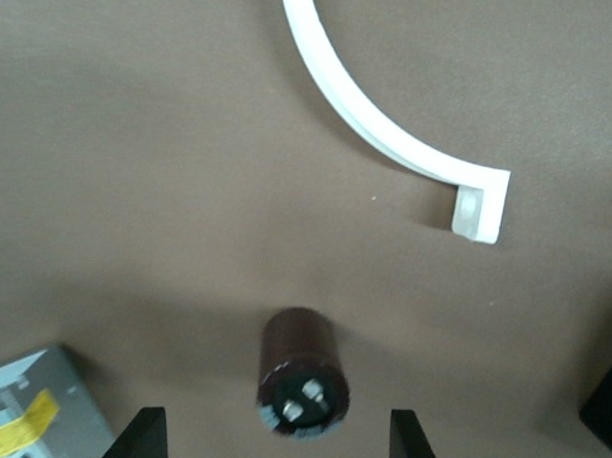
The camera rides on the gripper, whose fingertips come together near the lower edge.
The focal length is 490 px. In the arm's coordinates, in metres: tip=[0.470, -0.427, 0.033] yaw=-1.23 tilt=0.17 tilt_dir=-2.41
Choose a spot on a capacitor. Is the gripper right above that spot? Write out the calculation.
Capacitor: at (304, 377)
Spot straight below the gripper: (276, 384)
Error right in the picture ≈ 0.009 m
Error up in the picture ≈ 0.026 m
Picture right, in the arm's axes = (cos(yaw), sin(yaw)) = (cos(-1.23), sin(-1.23)) = (0.334, -0.942)
Picture up, in the arm's axes = (-sin(yaw), cos(yaw)) = (0.942, 0.334)
Move = error right × picture right + error up × picture up = 0.009 × (0.334, -0.942) + 0.026 × (0.942, 0.334) = (0.027, 0.000) m
New position = tip + move = (0.470, -0.427) + (0.027, 0.000) = (0.497, -0.427) m
Distance to move = √(0.027² + 0.000²) = 0.027 m
Lined up (within 0.02 m)? 0.027 ≥ 0.02, so no
